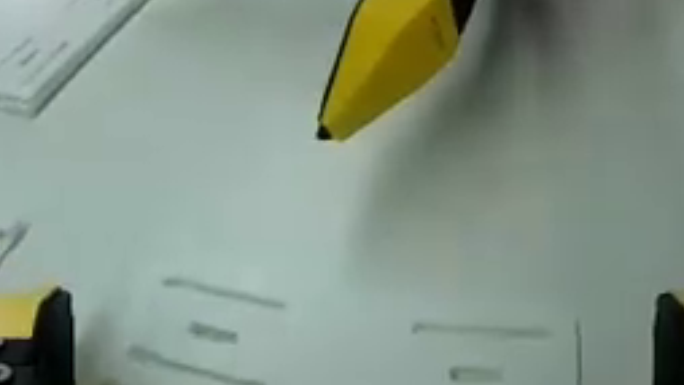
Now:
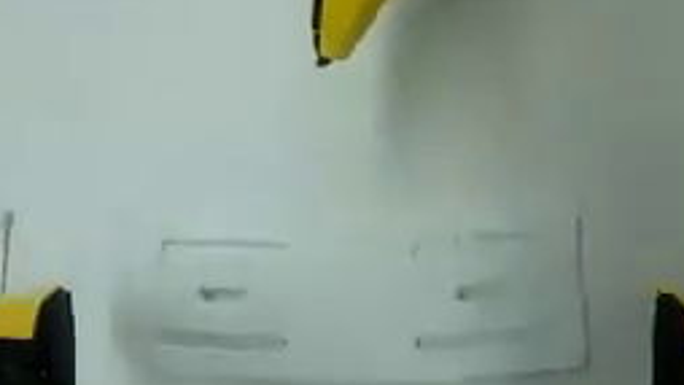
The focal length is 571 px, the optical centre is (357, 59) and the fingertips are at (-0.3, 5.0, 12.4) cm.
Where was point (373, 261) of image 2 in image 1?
[369, 333]
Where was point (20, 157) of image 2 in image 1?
[58, 188]
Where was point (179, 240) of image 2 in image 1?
[180, 280]
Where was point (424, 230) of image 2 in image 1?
[422, 314]
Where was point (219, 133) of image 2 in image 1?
[249, 210]
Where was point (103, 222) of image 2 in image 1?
[118, 252]
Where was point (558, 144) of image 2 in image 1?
[557, 264]
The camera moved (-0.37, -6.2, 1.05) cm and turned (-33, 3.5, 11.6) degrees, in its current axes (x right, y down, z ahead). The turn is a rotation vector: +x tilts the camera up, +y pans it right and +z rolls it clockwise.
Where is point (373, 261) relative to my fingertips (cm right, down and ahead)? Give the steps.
In image 1: (369, 333)
Lens distortion: large, but it has little effect on this depth
With the camera's turn undone = (369, 333) rotated by (33, -3.5, -11.6) degrees = (352, -17)
Shift in y = -17 - 261 = -278 px
Pixels from centre = -17 - 59 = -76 px
Depth = (focal length * move down - pixels from centre * move ahead) / shift = (571 * (-6.2) - (-76) * 1.05) / (-278) = (-3540.2 - (-79.8)) / (-278) = -3460.4 / (-278) = 12.4 cm
Right of the camera ~ 0.4 cm
Down from the camera ~ 4.6 cm
From the fingertips = (right, down, depth) - fingertips = (0.4, 4.6, 12.4) - (-0.3, 5.0, 12.4) = (0.7, -0.4, 0.0) cm
Is that point where the fingertips would close? yes
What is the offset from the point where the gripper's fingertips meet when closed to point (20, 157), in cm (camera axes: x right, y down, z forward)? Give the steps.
In image 1: (58, 188)
Lens distortion: large, but it has little effect on this depth
With the camera's turn undone = (58, 188) rotated by (33, -3.5, -11.6) degrees = (8, -84)
Shift in y = -84 - 157 = -241 px
Pixels from centre = -84 - 59 = -143 px
Depth = (focal length * move down - pixels from centre * move ahead) / shift = (571 * (-6.2) - (-143) * 1.05) / (-241) = (-3540.2 - (-150.15)) / (-241) = -3390.05 / (-241) = 14.1 cm
Right of the camera ~ -9.7 cm
Down from the camera ~ 2.8 cm
From the fingertips = (right, down, depth) - fingertips = (-9.7, 2.8, 14.1) - (-0.3, 5.0, 12.4) = (-9.4, -2.2, 1.7) cm
Is that point where the fingertips would close? no
